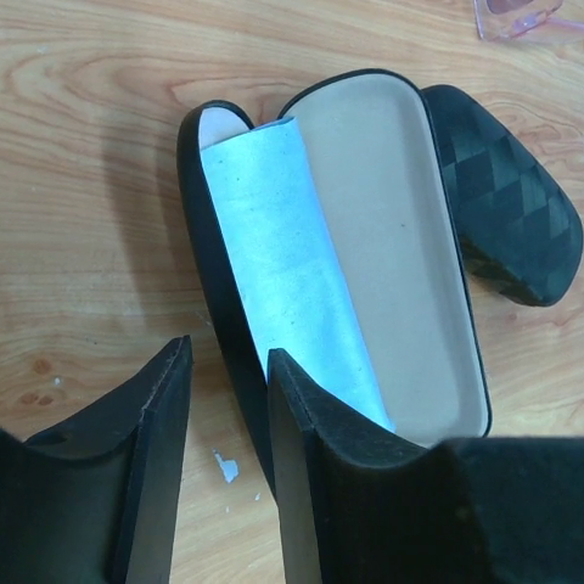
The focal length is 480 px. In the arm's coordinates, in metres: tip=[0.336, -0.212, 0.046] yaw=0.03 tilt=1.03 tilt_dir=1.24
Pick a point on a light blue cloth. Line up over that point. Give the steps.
Light blue cloth: pixel (292, 288)
Spot straight below the gripper: (179, 348)
Gap right in the image ≈ 0.037 m
Gap up in the image ≈ 0.023 m
Image right, in the arm's axes = (cos(yaw), sin(yaw)) = (cos(0.03), sin(0.03)) = (1.000, 0.030)
Image up, in the arm's axes = (-sin(yaw), cos(yaw)) = (-0.030, 1.000)
Move = gap right × image right + gap up × image up = 0.037 × (1.000, 0.030) + 0.023 × (-0.030, 1.000) = (0.036, 0.024) m
Goal = tip + move = (0.336, -0.212) + (0.036, 0.024) = (0.372, -0.188) m
Length of the move = √(0.036² + 0.024²) = 0.043 m
Lined up before moving (within 0.02 m)? 0.043 ≥ 0.02, so no
